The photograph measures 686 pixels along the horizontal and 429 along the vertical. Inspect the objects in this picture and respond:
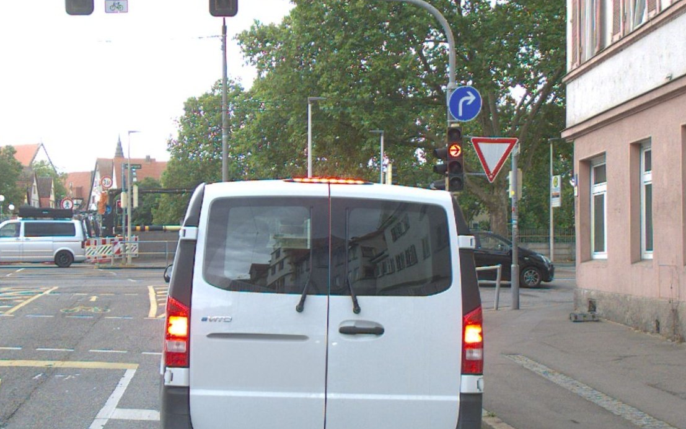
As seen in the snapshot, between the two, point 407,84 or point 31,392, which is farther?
point 407,84

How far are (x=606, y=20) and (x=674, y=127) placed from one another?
3619 millimetres

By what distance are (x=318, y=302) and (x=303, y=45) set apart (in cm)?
3822

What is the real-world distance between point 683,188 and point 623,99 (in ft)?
9.30

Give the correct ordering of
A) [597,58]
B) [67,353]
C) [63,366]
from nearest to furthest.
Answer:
[63,366]
[67,353]
[597,58]

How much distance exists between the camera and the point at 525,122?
48.1m

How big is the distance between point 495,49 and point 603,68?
2569 cm

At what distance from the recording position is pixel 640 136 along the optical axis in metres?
16.2

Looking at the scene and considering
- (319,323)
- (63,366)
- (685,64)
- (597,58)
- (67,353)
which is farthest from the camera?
(597,58)

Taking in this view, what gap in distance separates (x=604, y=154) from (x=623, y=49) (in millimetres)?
2176

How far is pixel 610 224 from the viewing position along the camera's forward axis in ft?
58.2

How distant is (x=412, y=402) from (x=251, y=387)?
888mm

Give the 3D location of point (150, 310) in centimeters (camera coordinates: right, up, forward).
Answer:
(-374, -179, 1920)

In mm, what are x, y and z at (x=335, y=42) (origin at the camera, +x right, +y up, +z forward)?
(-332, 6793, 41896)

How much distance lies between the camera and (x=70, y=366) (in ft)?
37.7

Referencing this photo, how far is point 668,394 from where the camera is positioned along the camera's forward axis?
10155mm

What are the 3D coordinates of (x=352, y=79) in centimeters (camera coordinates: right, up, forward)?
(44, 611, 4820)

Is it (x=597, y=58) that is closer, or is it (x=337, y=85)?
(x=597, y=58)

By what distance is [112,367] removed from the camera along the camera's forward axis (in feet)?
37.9

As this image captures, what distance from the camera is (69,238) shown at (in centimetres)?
4041

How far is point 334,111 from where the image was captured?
1664 inches

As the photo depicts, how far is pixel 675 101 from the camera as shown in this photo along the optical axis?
48.7ft

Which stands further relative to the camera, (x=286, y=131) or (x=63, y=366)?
(x=286, y=131)
